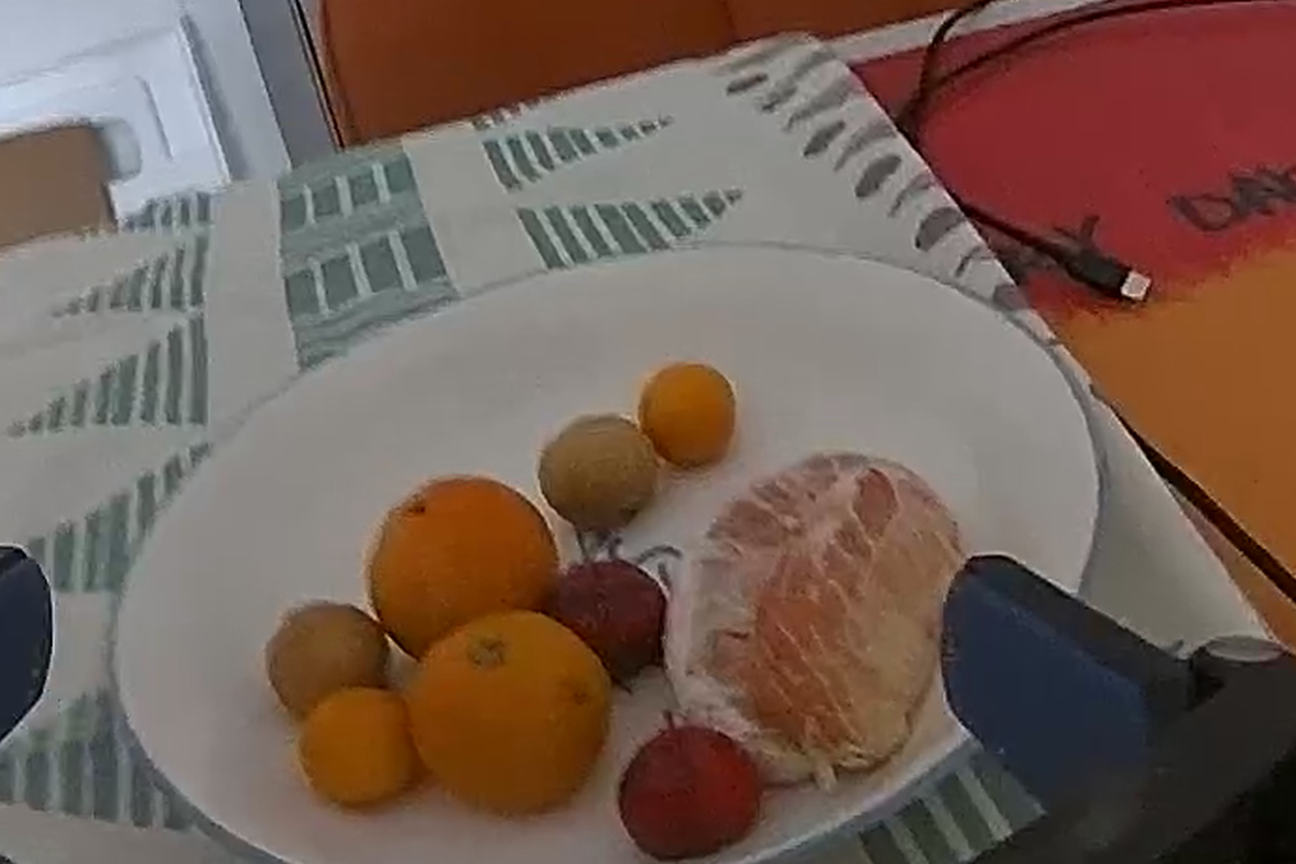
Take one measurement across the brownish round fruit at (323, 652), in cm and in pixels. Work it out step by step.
Physical size ~ 2.6 cm
Opposite edges: (266, 676), (379, 629)
Apparent size = sqrt((379 - 266)**2 + (676 - 629)**2) = 122 px
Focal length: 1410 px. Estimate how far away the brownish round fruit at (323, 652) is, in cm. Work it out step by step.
Depth = focal length * physical size / apparent size = 1410 * 2.6 / 122 = 30.0 cm
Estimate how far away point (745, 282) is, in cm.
35.0
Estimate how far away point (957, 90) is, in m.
0.520
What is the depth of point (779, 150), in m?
0.483
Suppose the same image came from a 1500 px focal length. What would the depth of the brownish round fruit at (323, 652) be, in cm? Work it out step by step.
Depth = focal length * physical size / apparent size = 1500 * 2.6 / 122 = 32.0 cm
